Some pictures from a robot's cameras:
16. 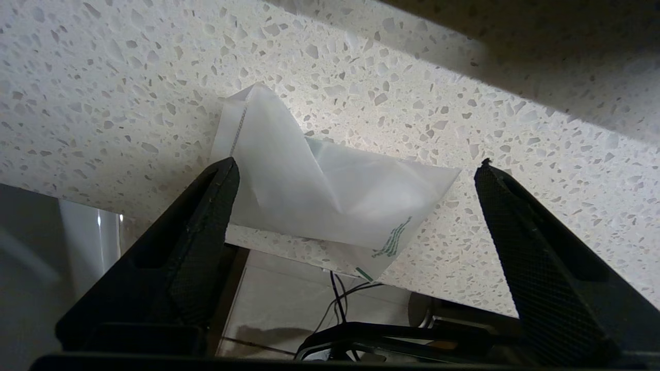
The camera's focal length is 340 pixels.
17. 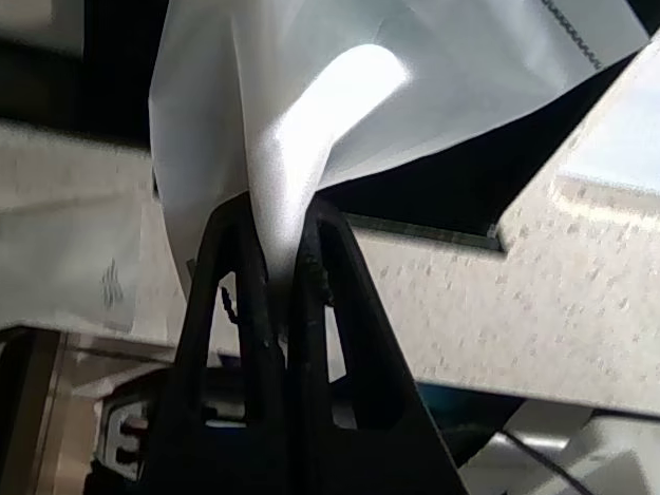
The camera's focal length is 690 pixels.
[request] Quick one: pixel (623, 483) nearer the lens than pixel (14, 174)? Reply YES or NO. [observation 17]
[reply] NO
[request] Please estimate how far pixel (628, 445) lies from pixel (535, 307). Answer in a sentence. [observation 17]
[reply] It's about 22.3 centimeters.
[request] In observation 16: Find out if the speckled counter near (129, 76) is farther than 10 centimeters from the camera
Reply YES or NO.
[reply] YES
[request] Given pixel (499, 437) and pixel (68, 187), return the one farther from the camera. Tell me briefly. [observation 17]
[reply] Pixel (499, 437), by depth.
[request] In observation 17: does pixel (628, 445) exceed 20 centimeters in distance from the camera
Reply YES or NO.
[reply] YES
